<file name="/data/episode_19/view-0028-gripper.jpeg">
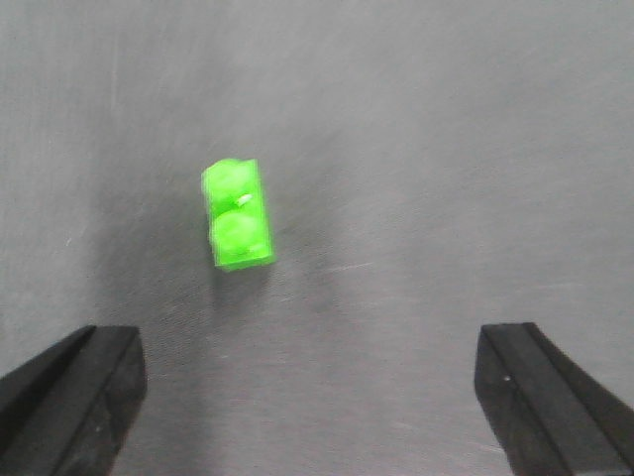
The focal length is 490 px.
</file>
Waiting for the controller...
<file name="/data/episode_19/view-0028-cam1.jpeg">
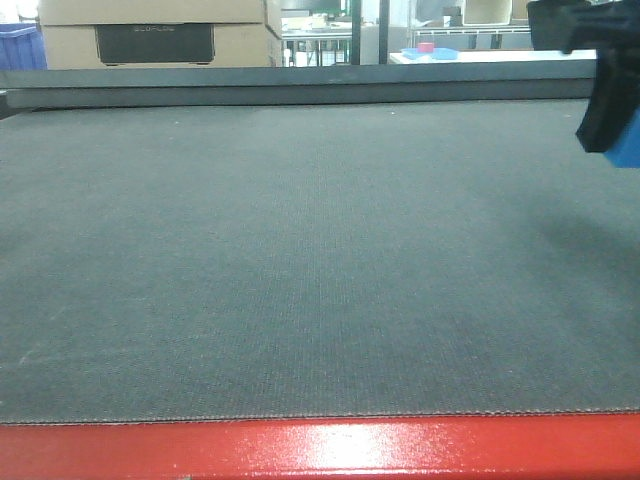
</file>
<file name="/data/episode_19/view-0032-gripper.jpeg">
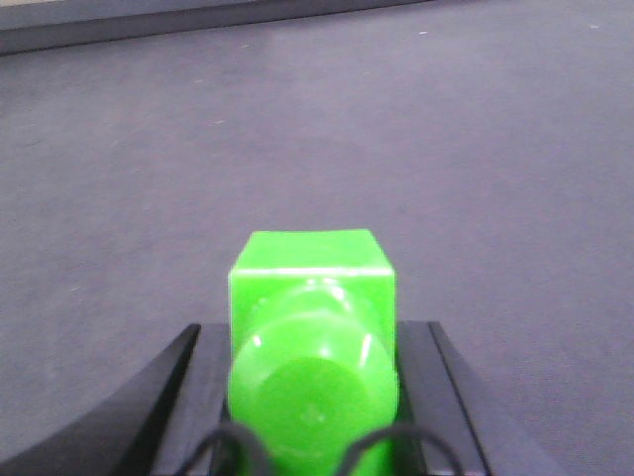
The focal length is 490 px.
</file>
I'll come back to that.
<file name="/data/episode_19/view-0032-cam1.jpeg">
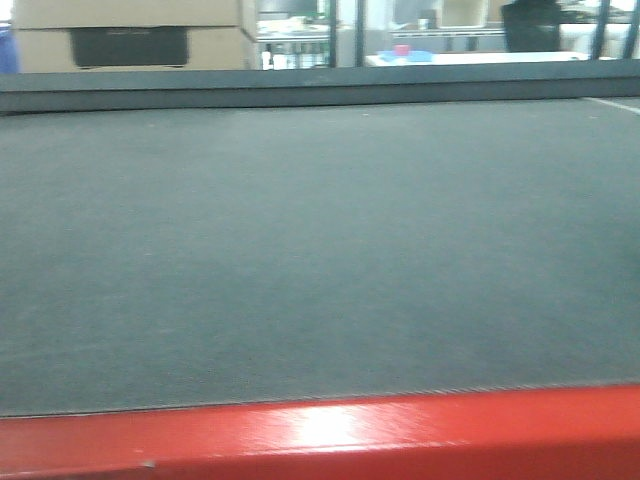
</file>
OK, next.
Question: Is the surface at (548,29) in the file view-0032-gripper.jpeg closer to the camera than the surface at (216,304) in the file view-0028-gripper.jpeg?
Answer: no

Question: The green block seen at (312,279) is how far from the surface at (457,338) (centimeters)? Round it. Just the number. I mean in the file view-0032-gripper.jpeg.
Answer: 39

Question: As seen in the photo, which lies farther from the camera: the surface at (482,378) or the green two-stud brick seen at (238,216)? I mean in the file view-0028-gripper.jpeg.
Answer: green two-stud brick seen at (238,216)

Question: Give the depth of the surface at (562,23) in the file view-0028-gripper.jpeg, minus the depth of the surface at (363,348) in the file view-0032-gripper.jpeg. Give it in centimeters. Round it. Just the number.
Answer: 28

